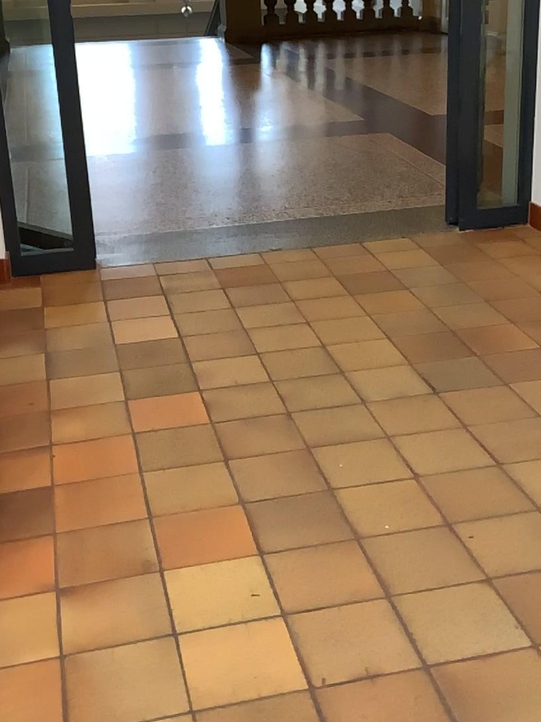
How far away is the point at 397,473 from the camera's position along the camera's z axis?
3.06 metres

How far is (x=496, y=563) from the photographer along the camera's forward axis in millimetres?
2647

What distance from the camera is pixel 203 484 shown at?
3.04m

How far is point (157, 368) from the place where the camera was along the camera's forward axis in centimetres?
378

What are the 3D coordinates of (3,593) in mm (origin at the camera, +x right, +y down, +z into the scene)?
(-633, 547, 2615)

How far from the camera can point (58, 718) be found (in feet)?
7.29

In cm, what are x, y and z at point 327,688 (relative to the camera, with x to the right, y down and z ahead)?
(12, 67, 227)

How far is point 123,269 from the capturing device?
4707 mm

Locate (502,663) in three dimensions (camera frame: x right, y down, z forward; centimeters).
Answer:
(49, 64, 232)

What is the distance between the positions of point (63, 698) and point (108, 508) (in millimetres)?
723

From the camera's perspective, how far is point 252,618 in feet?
8.16

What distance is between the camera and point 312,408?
11.4 ft

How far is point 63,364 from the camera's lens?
3.83 m
